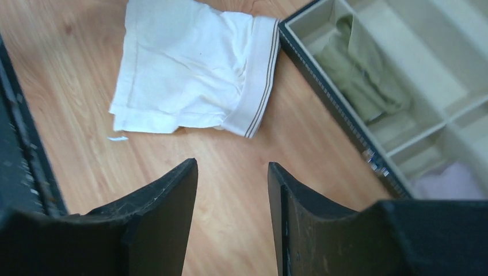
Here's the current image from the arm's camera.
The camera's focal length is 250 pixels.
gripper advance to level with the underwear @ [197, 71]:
19 cm
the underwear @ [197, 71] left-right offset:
Left 5 cm
